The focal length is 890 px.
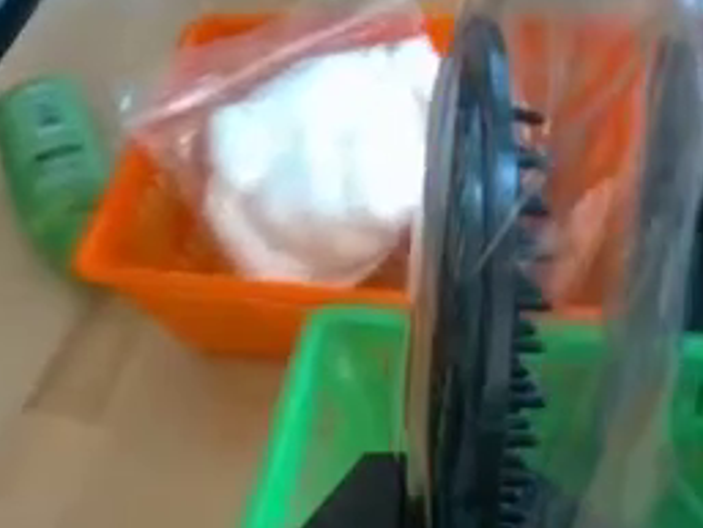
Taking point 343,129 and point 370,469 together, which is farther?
point 343,129

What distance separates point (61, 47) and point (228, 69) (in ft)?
0.588

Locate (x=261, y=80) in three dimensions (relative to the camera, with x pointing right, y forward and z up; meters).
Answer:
(-0.027, 0.273, 0.055)

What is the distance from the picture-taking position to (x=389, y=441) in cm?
24.7

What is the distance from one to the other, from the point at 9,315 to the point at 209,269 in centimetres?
9.7

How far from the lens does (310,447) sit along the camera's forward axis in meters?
0.216

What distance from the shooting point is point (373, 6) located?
28.7cm

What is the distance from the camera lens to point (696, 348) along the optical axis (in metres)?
0.198

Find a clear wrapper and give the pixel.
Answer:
[507,359]

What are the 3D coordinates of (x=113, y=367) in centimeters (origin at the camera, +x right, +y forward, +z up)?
(-8.1, 30.1, -3.6)

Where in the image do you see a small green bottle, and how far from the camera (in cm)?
(47,165), 33.2 cm

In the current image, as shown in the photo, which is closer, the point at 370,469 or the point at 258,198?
the point at 370,469

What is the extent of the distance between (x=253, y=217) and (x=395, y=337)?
0.216 feet

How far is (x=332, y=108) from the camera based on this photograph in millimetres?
264

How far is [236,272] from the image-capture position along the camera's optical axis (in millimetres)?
267

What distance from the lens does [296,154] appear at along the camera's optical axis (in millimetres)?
261

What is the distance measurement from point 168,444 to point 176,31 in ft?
0.688

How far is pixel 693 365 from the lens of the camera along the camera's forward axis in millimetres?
199
